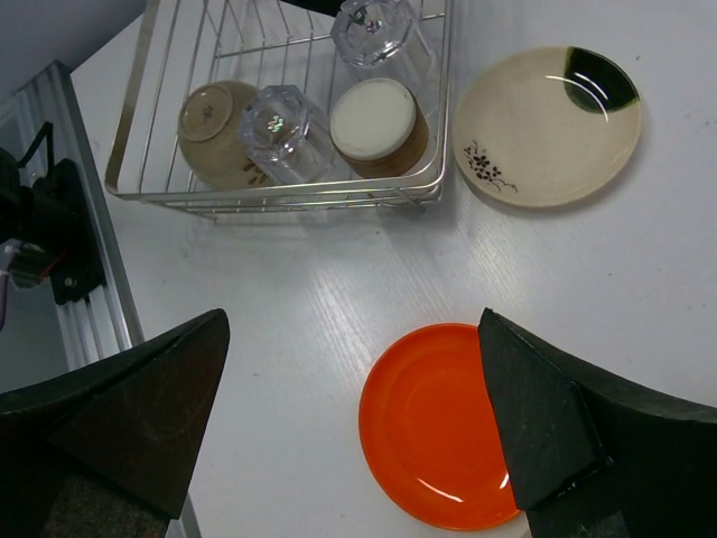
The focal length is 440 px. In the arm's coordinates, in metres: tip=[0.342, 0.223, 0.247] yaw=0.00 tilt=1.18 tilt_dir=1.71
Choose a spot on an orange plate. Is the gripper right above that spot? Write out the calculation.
Orange plate: pixel (427, 423)
Going straight down, the gripper lands at: (454, 364)
Gap right in the image ≈ -0.024 m
Gap up in the image ≈ -0.046 m
Image right, in the arm's axes = (cos(yaw), sin(yaw)) = (cos(0.00), sin(0.00)) = (1.000, 0.000)
Image up, in the arm's axes = (-sin(yaw), cos(yaw)) = (0.000, 1.000)
Move = gap right × image right + gap up × image up = -0.024 × (1.000, 0.000) + (-0.046) × (0.000, 1.000) = (-0.024, -0.046) m
Goal = tip + move = (0.342, 0.223) + (-0.024, -0.046) = (0.318, 0.177) m
Distance to move = √((-0.024)² + (-0.046)²) = 0.052 m
Lined up (within 0.02 m)? 0.052 ≥ 0.02, so no
